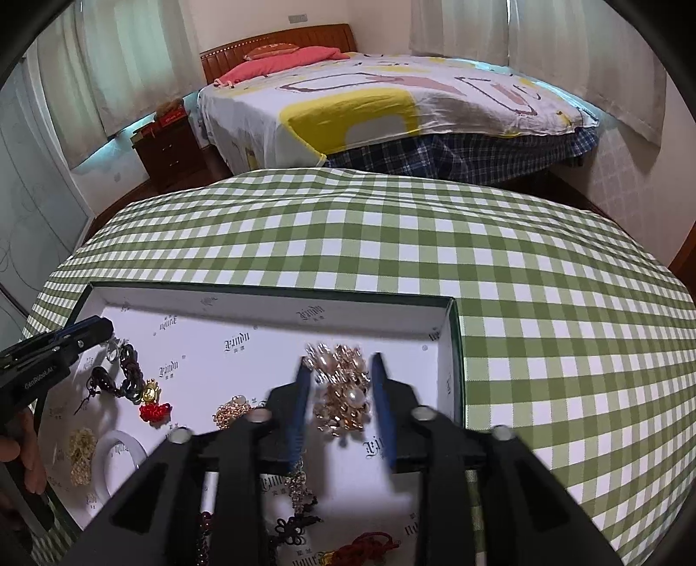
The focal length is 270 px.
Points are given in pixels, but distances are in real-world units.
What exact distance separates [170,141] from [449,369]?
2.124 metres

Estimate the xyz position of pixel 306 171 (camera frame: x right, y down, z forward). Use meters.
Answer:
(-0.042, -0.162, 0.310)

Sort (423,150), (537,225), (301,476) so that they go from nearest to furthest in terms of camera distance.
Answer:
1. (301,476)
2. (537,225)
3. (423,150)

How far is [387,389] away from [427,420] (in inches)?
0.84

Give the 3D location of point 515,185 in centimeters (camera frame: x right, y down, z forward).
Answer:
(53.4, -34.4, 62.5)

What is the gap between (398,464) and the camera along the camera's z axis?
0.062 m

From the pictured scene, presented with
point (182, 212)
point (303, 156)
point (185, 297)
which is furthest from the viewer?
point (303, 156)

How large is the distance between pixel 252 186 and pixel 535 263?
0.319 metres

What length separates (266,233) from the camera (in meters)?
0.219

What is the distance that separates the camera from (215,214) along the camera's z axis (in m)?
0.257

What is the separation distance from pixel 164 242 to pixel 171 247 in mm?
21

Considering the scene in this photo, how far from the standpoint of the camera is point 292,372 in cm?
14.8

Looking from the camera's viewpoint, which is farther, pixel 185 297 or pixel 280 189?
pixel 280 189

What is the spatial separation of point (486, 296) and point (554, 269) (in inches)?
3.10

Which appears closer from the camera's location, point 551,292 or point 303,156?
point 551,292

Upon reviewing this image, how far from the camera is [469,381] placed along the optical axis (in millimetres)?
131

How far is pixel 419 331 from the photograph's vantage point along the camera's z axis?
0.477 ft

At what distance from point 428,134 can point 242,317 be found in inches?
16.12

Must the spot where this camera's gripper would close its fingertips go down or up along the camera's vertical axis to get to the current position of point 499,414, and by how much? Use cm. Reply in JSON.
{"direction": "down", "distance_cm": 2.7}

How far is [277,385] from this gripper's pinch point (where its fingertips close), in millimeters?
41

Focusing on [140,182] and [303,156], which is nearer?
[303,156]

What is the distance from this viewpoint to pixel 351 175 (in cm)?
31.4

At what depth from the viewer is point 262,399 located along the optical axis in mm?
139

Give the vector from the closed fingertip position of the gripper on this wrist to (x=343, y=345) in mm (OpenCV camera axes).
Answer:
(2, -10, 19)

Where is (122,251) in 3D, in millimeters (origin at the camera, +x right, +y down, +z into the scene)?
(-291, -64, 267)

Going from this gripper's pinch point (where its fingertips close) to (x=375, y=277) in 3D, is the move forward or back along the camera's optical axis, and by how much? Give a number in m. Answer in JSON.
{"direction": "forward", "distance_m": 0.054}

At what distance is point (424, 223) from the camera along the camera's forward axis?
19.8 centimetres
